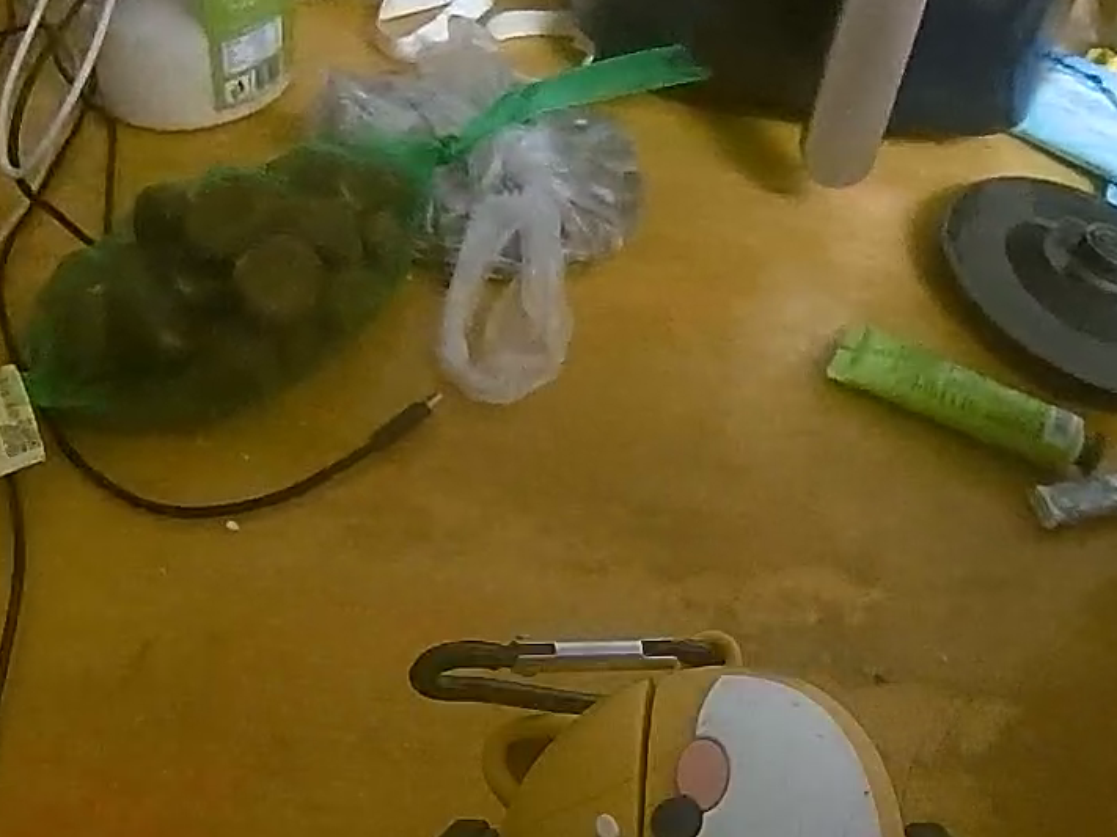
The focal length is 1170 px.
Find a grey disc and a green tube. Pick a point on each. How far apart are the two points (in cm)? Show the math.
Grey disc: at (1097, 297), depth: about 49.0 cm
Green tube: at (869, 360), depth: about 44.6 cm
Gap across the image: about 11.9 cm
Depth gap = 49.0 - 44.6 = 4.4 cm
Distance = sqrt(gap across the image^2 + depth gap^2) = sqrt(11.9^2 + 4.4^2) = 12.7 cm
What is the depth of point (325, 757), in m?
0.323
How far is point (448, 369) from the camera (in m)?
0.404
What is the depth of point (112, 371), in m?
0.348
